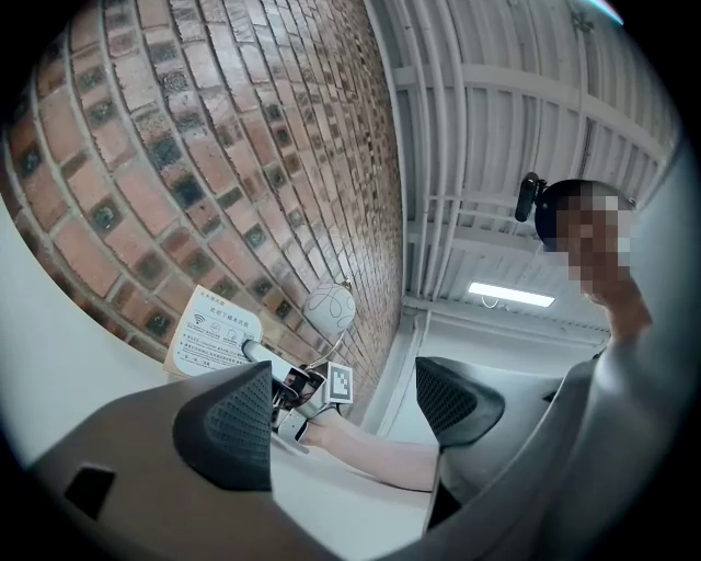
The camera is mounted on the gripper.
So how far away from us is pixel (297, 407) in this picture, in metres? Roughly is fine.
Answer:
0.19
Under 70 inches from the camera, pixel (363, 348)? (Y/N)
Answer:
Y.
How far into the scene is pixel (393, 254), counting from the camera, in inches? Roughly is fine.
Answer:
58
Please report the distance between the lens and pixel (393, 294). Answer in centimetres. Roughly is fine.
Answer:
188
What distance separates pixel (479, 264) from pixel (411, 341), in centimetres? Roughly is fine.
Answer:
167
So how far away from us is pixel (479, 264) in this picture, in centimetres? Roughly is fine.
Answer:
205
